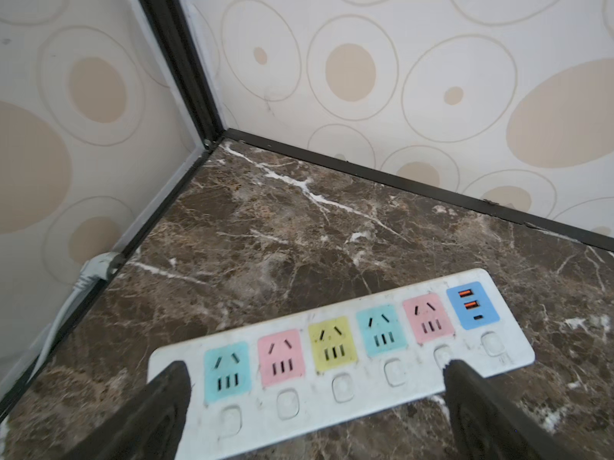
between the multicoloured power strip near (341, 350) and the surface at (93, 130) which is further from camera
Answer: surface at (93, 130)
between the surface at (389, 332) and the surface at (61, 335) which is further from camera
Answer: surface at (61, 335)
between the surface at (610, 431) and the surface at (600, 327) which is further from camera
Answer: surface at (600, 327)
